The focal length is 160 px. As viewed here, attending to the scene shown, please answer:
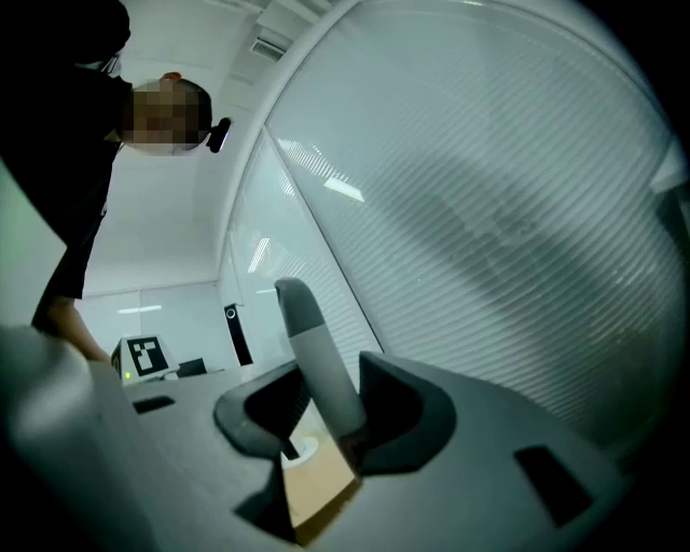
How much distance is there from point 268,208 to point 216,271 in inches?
84.90

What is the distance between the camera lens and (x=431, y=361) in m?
0.371

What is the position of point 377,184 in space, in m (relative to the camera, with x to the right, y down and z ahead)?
(0.098, -0.255, 0.418)

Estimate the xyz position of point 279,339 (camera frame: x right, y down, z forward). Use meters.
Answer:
(-0.387, 0.391, 0.929)

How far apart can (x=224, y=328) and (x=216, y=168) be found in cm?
224.0

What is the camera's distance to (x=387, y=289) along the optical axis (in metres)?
0.440

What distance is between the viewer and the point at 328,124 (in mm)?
500

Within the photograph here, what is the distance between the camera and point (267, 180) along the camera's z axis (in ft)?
2.751

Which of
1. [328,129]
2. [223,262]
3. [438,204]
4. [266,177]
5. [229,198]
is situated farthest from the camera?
[223,262]

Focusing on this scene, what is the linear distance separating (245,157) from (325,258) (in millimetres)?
1300

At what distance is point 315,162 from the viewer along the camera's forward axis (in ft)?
1.865

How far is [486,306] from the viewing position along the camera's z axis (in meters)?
0.284

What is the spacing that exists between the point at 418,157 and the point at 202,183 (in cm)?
294.2

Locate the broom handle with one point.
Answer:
(316, 355)

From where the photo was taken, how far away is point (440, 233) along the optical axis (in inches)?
13.20

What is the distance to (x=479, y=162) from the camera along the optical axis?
0.812ft

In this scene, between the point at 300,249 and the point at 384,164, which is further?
the point at 300,249

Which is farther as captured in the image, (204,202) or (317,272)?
(204,202)
